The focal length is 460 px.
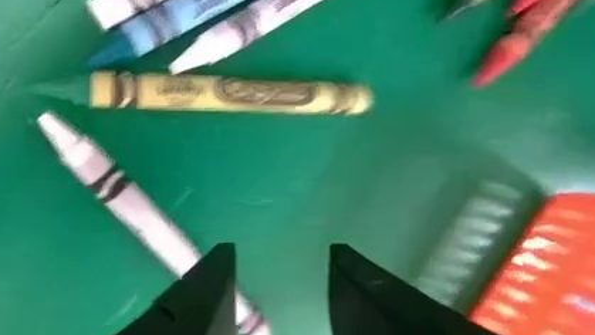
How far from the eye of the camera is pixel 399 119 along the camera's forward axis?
15.8 cm

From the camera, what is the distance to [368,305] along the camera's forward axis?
0.081 m

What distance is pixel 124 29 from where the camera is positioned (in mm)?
108

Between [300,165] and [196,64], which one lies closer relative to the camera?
[196,64]

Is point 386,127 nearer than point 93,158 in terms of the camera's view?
No

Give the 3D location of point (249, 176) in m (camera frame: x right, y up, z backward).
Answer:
(-0.015, -0.003, -0.138)

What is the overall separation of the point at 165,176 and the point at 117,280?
0.033 meters

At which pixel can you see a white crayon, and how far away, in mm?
(137, 212), 122 mm

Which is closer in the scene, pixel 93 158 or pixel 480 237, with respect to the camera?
pixel 93 158

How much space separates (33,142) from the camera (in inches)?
4.29

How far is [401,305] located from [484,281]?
0.133 meters

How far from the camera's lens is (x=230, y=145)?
0.133m

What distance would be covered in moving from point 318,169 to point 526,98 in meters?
0.088

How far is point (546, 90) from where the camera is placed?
0.185 meters

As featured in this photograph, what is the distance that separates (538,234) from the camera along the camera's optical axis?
18.7 cm

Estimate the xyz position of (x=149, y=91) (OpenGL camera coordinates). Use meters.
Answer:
(-0.037, 0.019, -0.113)

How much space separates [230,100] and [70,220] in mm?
54

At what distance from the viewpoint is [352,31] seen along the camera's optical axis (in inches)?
5.64
